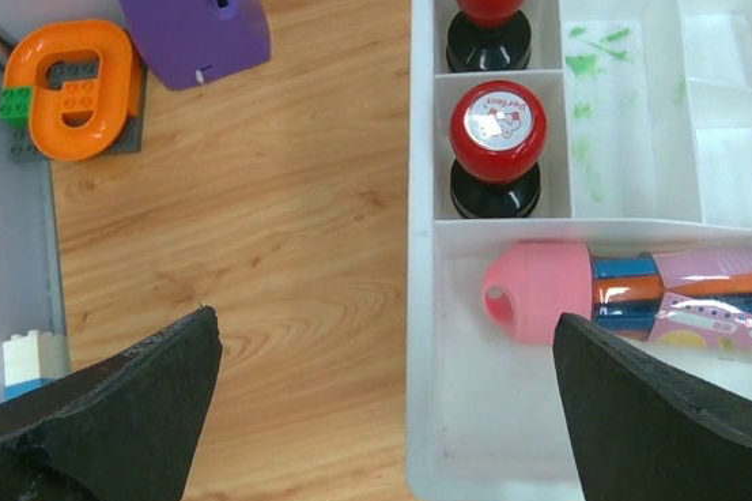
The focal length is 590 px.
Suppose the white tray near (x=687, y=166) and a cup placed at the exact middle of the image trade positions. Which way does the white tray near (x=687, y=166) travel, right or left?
Left.
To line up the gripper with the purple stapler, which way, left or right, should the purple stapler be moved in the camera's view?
Right.
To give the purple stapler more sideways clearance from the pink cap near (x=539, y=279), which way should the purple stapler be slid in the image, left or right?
Left.
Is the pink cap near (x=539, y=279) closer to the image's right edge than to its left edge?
Yes.
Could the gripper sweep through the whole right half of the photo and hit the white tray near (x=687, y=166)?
Yes.
